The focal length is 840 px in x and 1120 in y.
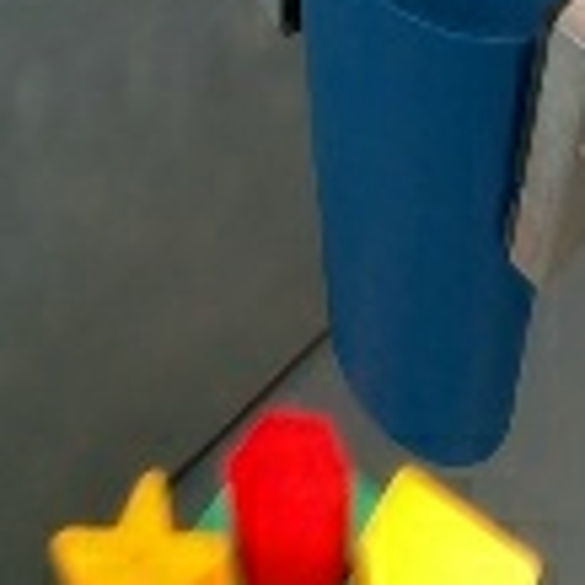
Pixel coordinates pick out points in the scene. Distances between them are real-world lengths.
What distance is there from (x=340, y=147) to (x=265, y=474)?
0.214 m

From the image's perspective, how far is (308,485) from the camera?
33.5cm

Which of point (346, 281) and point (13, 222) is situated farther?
point (13, 222)

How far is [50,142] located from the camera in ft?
1.396

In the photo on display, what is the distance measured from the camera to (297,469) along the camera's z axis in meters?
0.340

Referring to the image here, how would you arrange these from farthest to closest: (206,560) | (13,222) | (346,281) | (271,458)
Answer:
1. (13,222)
2. (271,458)
3. (206,560)
4. (346,281)

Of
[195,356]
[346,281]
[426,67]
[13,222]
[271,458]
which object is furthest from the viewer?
[195,356]

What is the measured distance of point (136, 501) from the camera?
10.94 inches

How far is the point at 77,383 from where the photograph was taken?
0.430 metres

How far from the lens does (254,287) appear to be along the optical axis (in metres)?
0.481

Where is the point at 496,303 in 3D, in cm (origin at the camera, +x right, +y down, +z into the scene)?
(3.8, 0.1, 15.3)

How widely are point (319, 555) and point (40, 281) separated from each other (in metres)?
0.179

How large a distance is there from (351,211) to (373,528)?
7.78 inches

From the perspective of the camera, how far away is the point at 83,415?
1.415 feet

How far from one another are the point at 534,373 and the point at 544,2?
0.396m

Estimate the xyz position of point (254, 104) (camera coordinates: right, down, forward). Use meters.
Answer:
(-0.021, -0.081, 0.483)

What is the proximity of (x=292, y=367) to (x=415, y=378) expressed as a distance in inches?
13.01

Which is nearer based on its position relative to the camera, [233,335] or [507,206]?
[507,206]

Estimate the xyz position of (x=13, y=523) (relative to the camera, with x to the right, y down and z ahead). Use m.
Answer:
(-0.131, 0.082, 0.413)

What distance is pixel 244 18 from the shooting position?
482 mm

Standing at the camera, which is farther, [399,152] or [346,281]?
[346,281]

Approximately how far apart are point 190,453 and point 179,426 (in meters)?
0.013

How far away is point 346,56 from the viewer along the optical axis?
0.413 feet
